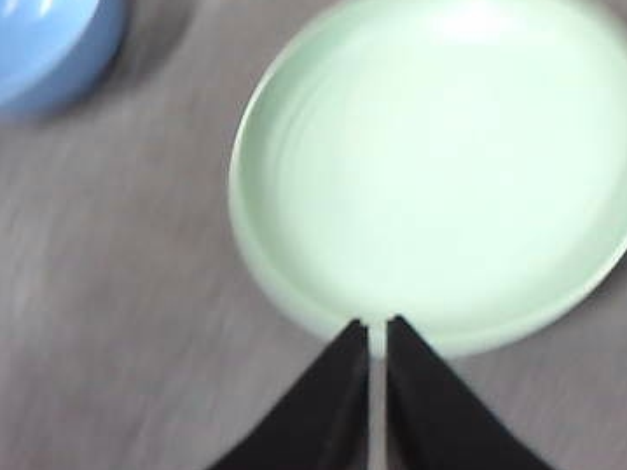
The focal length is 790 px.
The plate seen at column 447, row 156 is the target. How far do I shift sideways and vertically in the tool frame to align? 36 millimetres right, 66 millimetres down
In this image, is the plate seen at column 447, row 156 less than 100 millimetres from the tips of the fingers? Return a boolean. False
